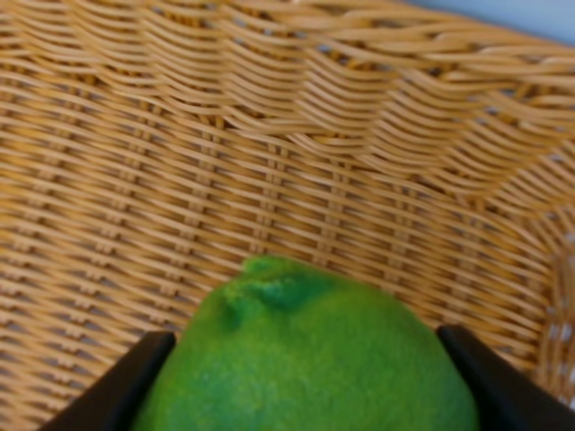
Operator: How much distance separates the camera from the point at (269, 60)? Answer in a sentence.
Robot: The camera sees the point at (269, 60) at a depth of 15.5 centimeters.
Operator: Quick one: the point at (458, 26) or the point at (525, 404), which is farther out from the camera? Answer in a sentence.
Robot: Of the point at (525, 404) and the point at (458, 26), the camera is farther from the point at (458, 26).
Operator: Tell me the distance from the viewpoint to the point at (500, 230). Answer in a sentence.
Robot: In camera coordinates, the point at (500, 230) has a depth of 19.2 centimeters.
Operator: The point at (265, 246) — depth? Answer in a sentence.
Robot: The point at (265, 246) has a depth from the camera of 18.8 centimeters.
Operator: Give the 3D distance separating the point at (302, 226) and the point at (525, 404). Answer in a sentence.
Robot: A straight line from the point at (302, 226) to the point at (525, 404) would be 10.5 centimeters long.
